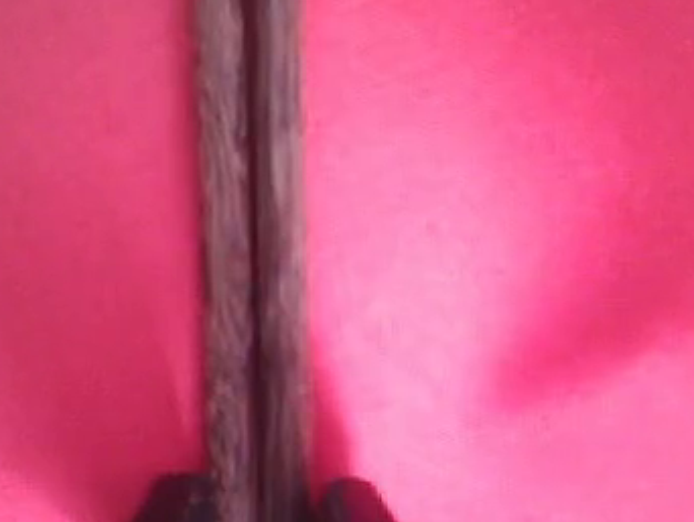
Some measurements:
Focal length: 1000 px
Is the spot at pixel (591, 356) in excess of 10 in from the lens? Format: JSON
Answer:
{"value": false}
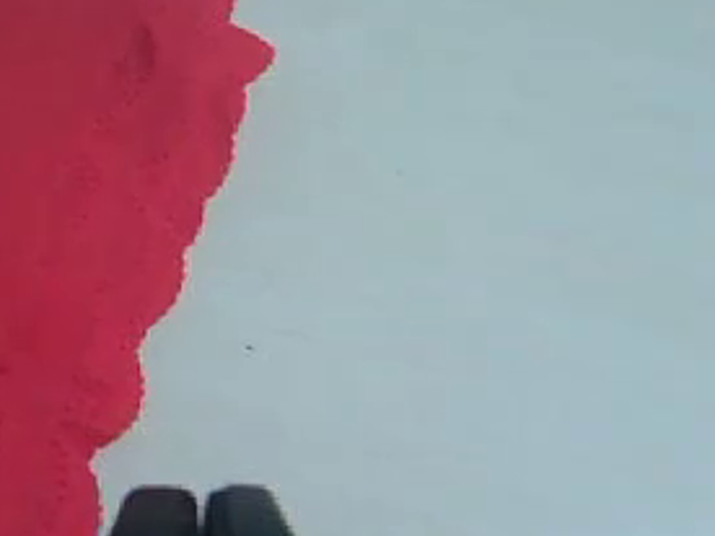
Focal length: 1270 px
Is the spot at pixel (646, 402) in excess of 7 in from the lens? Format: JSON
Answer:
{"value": true}
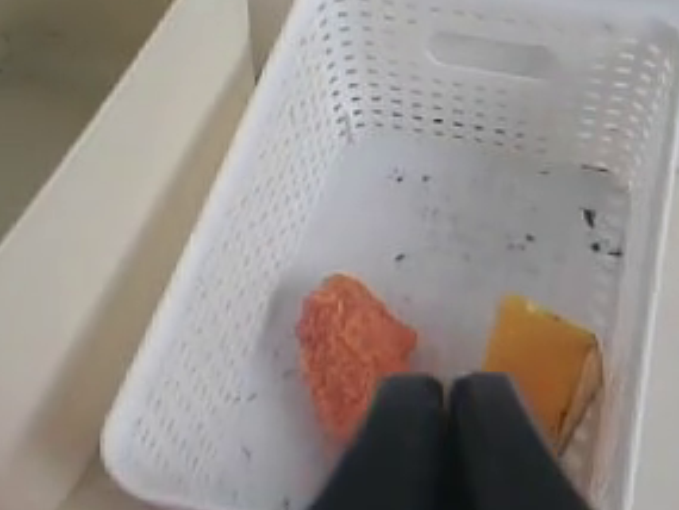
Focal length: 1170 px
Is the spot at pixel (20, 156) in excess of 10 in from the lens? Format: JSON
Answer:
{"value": true}
